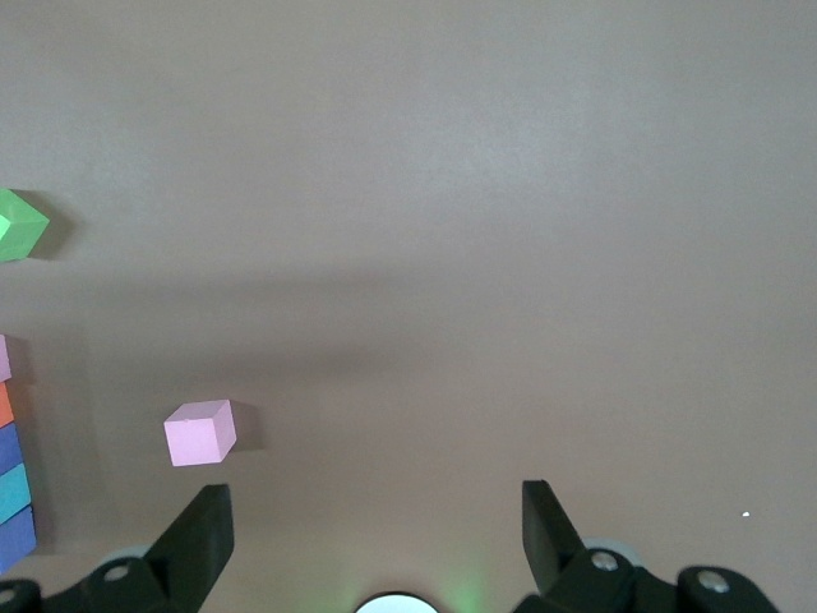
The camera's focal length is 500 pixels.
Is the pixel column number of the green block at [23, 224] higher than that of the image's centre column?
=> no
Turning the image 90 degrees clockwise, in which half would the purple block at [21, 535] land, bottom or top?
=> top
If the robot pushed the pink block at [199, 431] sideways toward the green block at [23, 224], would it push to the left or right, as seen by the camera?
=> left
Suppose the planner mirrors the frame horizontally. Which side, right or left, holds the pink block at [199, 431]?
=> right
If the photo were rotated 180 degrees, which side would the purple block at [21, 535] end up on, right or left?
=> right
